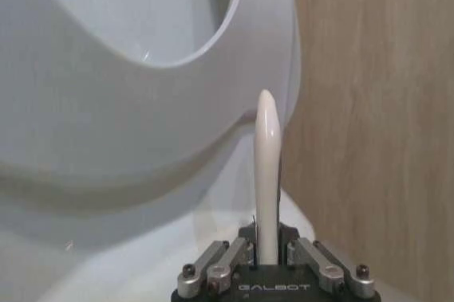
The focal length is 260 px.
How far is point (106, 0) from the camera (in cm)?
23.3
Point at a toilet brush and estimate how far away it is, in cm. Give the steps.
Position in the image: (266, 190)
Opposite edges: (254, 177), (279, 177)
Size in pixels = 279 - 254 = 25 px
True size ≈ 1.8 cm
Depth = focal length * true size / size in pixels = 260 * 1.8 / 25 = 18.7 cm
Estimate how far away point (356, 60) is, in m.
0.56
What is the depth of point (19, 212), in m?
0.16
